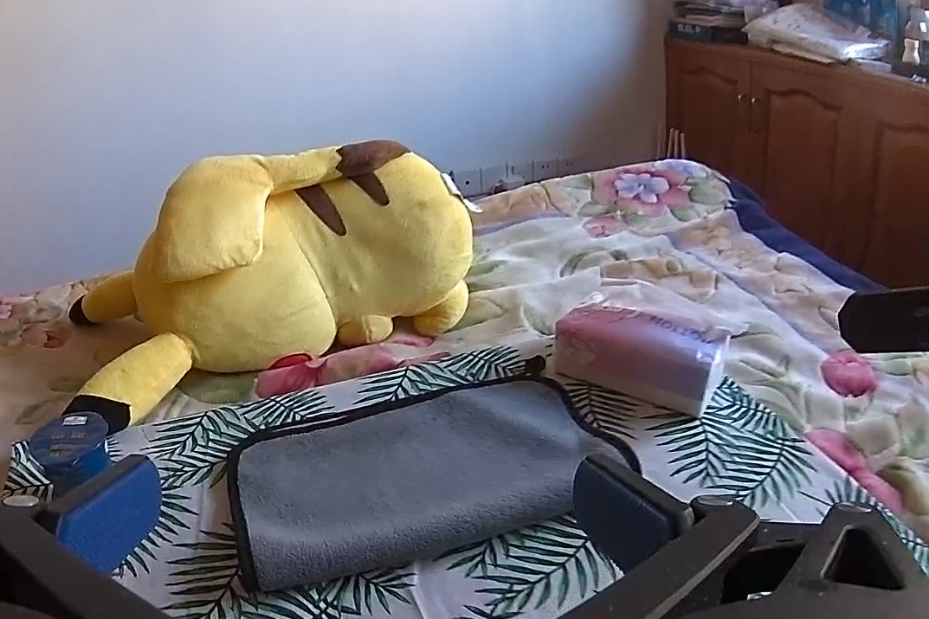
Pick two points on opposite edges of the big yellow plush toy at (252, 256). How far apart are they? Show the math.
True size ~ 21.9 cm
Edges: (222, 156), (282, 357)
Size in pixels = sqrt((282 - 222)**2 + (357 - 156)**2) = 210 px
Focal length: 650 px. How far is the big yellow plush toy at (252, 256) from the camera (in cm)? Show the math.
Depth = focal length * true size / size in pixels = 650 * 21.9 / 210 = 67.8 cm
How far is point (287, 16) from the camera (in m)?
1.470
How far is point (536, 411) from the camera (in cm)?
52.2
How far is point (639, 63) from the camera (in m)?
1.718
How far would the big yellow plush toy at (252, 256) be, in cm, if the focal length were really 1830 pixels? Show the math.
Depth = focal length * true size / size in pixels = 1830 * 21.9 / 210 = 190.8 cm
